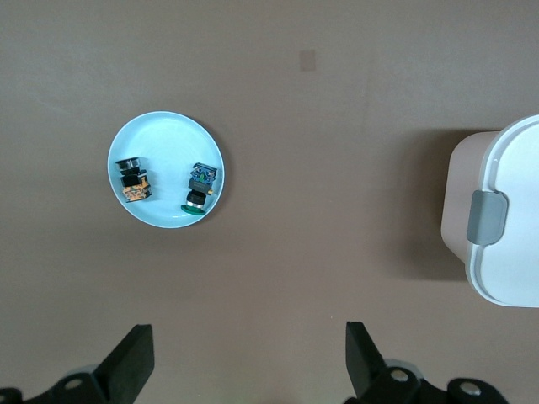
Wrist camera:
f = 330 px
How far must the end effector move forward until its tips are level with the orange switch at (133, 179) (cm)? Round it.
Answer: ~34 cm
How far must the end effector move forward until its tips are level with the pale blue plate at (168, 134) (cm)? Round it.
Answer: ~36 cm
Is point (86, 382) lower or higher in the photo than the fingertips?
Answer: lower
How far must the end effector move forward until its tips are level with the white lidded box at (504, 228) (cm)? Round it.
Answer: ~22 cm
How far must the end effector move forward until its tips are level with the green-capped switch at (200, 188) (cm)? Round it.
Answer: ~35 cm
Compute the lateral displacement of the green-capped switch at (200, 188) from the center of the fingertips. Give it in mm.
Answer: left 100 mm
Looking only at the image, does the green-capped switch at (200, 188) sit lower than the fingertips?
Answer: no
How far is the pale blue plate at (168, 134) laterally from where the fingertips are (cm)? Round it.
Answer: left 15 cm
